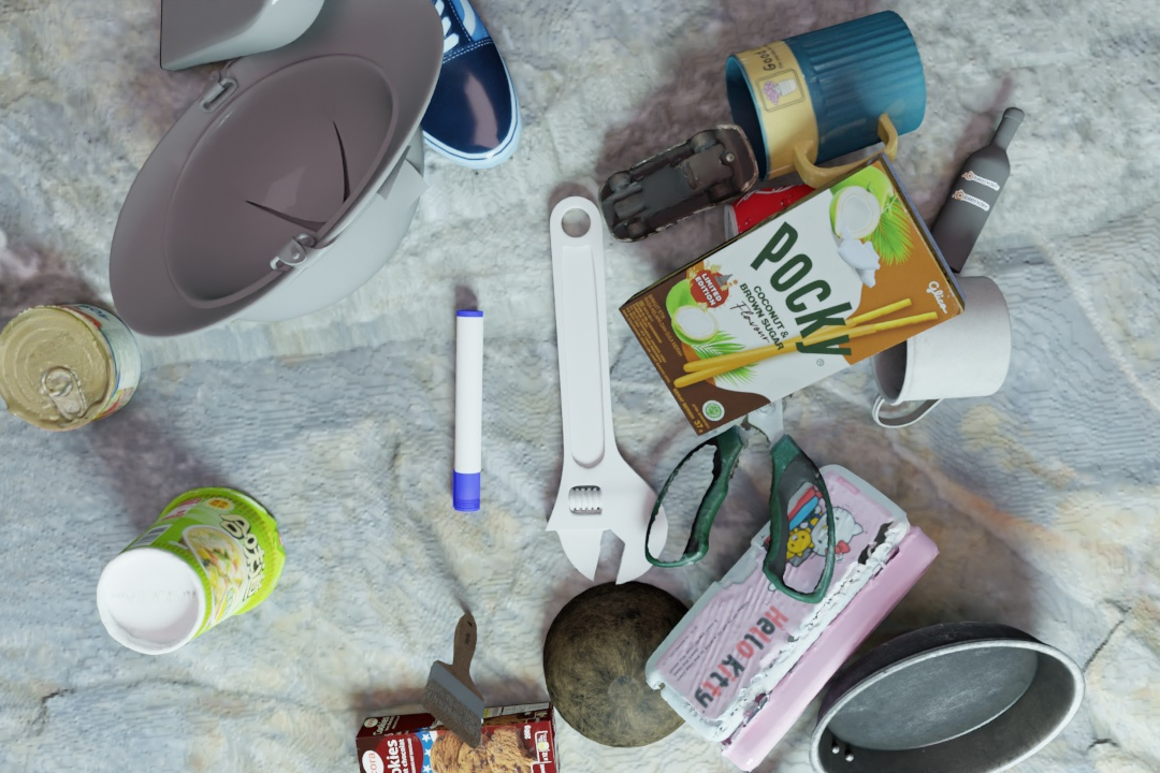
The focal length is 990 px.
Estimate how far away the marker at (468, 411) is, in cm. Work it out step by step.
Edge pixels: (471, 310), (466, 512)
Real size parallel to the image plane ≈ 14.3 cm
Size in pixels = sqrt((471 - 466)^2 + (512 - 310)^2) = 202 px
Distance = focal length * real size / size in pixels = 990 * 14.3 / 202 = 70.1 cm
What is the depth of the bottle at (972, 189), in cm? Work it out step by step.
Edge pixels: (1021, 109), (944, 257)
Real size parallel to the image plane ≈ 11.3 cm
Size in pixels = sqrt((1021 - 944)^2 + (257 - 109)^2) = 167 px
Distance = focal length * real size / size in pixels = 990 * 11.3 / 167 = 67.0 cm
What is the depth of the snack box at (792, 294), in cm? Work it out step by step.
Edge pixels: (660, 377), (928, 230)
Real size parallel to the image plane ≈ 19.0 cm
Size in pixels = sqrt((928 - 660)^2 + (377 - 230)^2) = 306 px
Distance = focal length * real size / size in pixels = 990 * 19.0 / 306 = 61.5 cm
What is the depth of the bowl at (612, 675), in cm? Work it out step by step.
Edge pixels: (622, 583), (621, 748)
Real size parallel to the image plane ≈ 11.7 cm
Size in pixels = sqrt((622 - 621)^2 + (748 - 583)^2) = 165 px
Distance = focal length * real size / size in pixels = 990 * 11.7 / 165 = 70.2 cm
